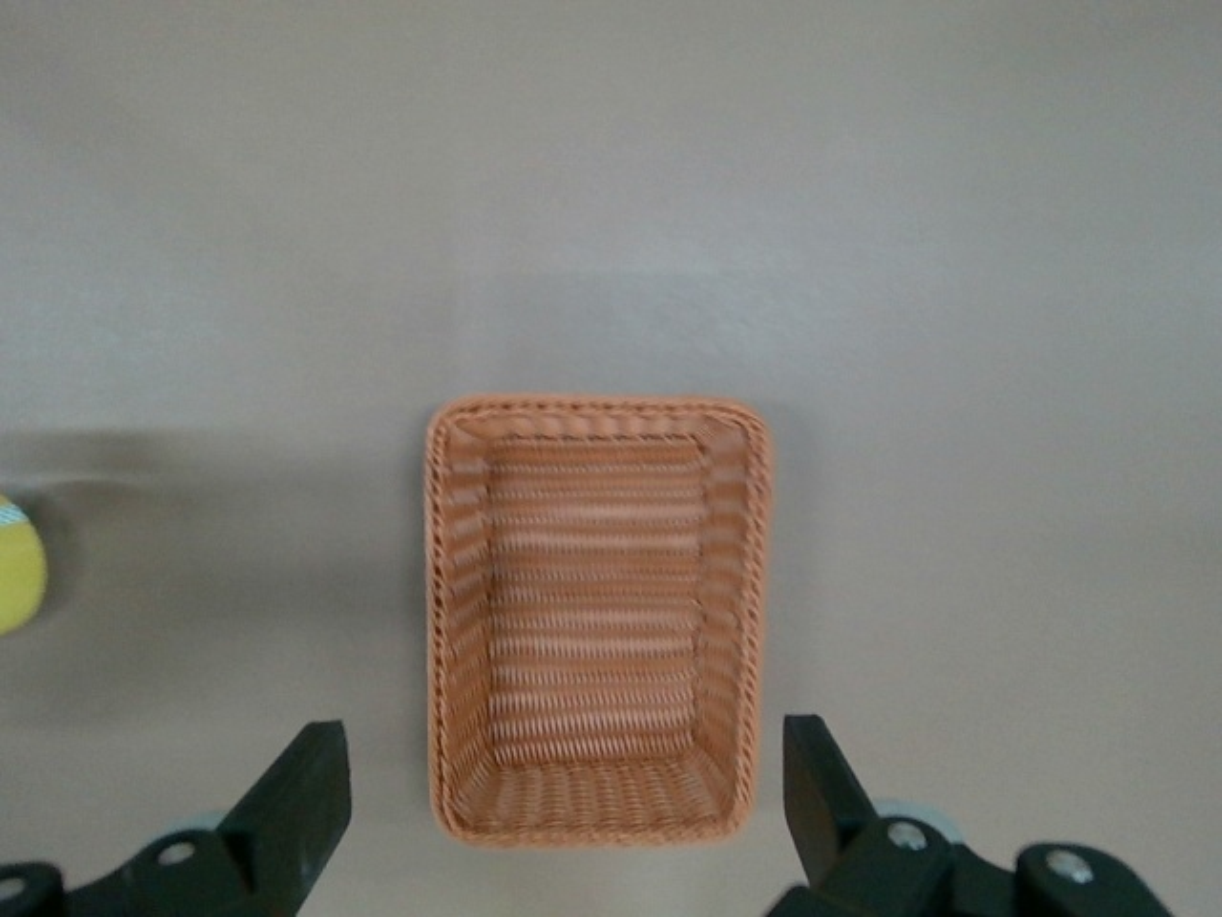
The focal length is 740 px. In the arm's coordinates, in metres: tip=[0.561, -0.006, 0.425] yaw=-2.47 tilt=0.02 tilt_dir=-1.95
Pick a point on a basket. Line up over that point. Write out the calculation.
Basket: at (596, 614)
Spot straight below the gripper: (589, 480)
Gap right in the image ≈ 0.004 m
Gap up in the image ≈ -0.109 m
Image right, in the arm's axes = (cos(yaw), sin(yaw)) = (cos(-2.47), sin(-2.47)) = (-0.783, -0.622)
Image up, in the arm's axes = (-sin(yaw), cos(yaw)) = (0.622, -0.783)
Move = gap right · image right + gap up · image up = 0.004 · (-0.783, -0.622) + (-0.109) · (0.622, -0.783) = (-0.071, 0.083) m
Goal = tip + move = (0.561, -0.006) + (-0.071, 0.083) = (0.490, 0.077) m
Distance to move = √((-0.071)² + 0.083²) = 0.109 m
Lined up to begin with (within 0.02 m)? 0.109 ≥ 0.02, so no
